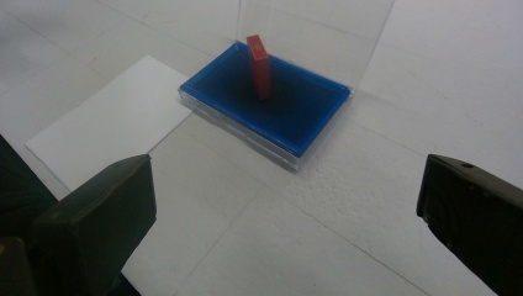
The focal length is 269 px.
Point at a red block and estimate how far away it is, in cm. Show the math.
Position in the image: (259, 66)
Edge pixels: (256, 34), (265, 99)
Apparent size = sqrt((265 - 256)^2 + (99 - 34)^2) = 66 px
Actual size ≈ 5.2 cm
Depth = focal length * actual size / apparent size = 269 * 5.2 / 66 = 21.2 cm
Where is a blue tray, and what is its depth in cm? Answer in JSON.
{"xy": [308, 116], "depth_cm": 21.9}
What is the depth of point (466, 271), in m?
0.164
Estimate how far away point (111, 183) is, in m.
0.070
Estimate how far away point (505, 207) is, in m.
0.063
